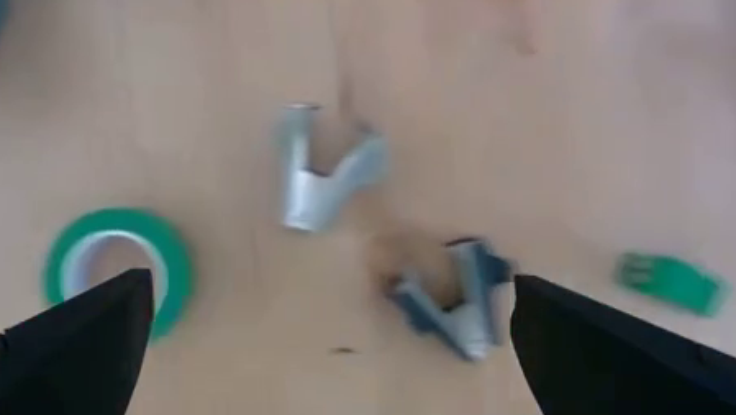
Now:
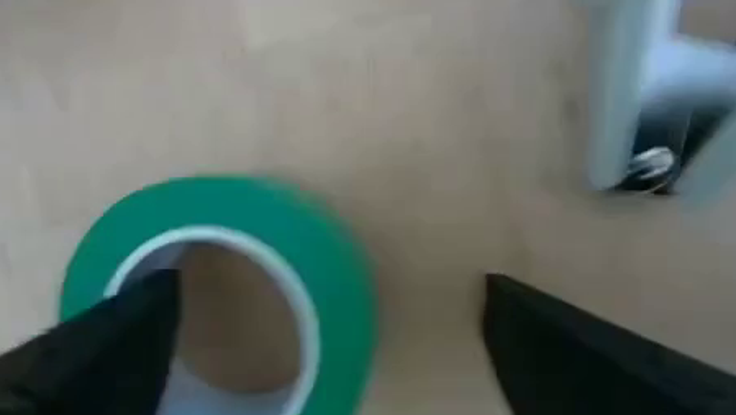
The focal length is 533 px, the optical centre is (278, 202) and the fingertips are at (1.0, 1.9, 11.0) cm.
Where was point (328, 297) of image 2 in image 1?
[172, 265]
